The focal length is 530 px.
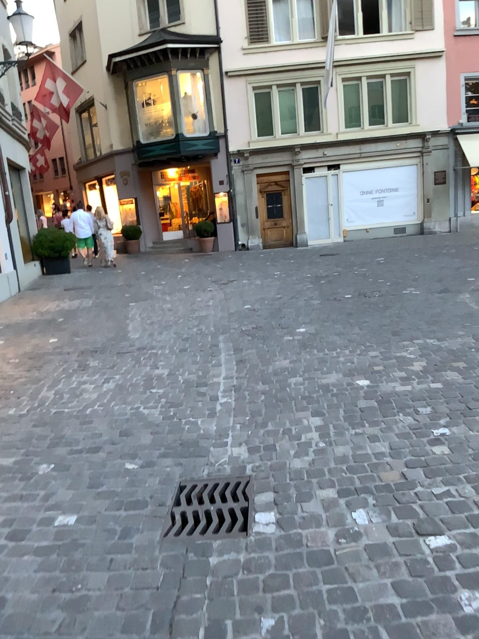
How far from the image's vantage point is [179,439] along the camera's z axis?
10.5 feet

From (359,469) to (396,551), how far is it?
65cm

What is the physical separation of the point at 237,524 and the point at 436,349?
261 centimetres

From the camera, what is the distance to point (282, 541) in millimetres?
2127

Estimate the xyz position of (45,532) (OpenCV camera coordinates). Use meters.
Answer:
(-0.84, 0.95, 2.31)

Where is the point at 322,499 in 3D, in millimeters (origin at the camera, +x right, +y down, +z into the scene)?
(375, 839, 2396)

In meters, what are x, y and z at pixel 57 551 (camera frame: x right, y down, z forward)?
(-0.74, 0.97, 2.17)

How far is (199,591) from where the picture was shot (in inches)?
74.4

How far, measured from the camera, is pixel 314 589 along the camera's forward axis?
72.3 inches

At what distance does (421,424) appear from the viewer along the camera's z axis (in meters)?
3.02

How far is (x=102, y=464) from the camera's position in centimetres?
292

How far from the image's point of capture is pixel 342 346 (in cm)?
470

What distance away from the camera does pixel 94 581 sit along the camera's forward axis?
1979 millimetres

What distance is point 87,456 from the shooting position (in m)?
3.02

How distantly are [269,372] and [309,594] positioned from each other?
2519mm

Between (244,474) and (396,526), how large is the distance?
868mm

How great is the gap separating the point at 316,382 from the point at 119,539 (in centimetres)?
206
